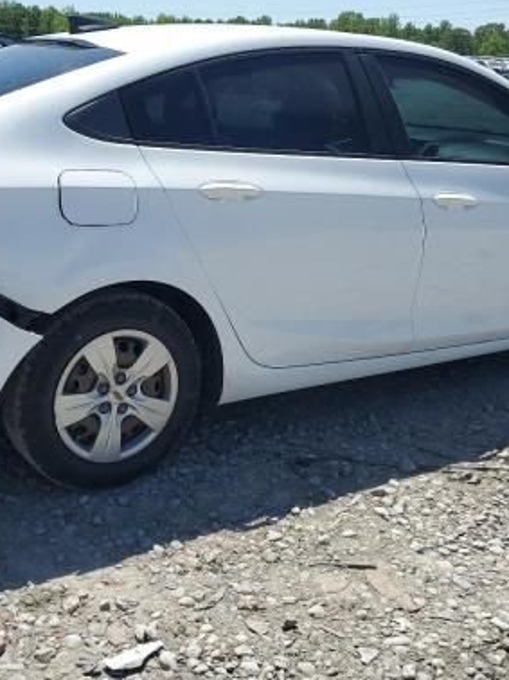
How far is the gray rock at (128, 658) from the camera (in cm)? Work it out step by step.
Endpoints: (101, 670), (164, 644)
Real size ≈ 18.0 cm
Size in the image = √((164 − 101)² + (670 − 644)²) = 68 px
Focal length ≈ 900 px
Depth = focal length × real size ÷ size in the image = 900 × 18.0 ÷ 68 = 238.2 cm
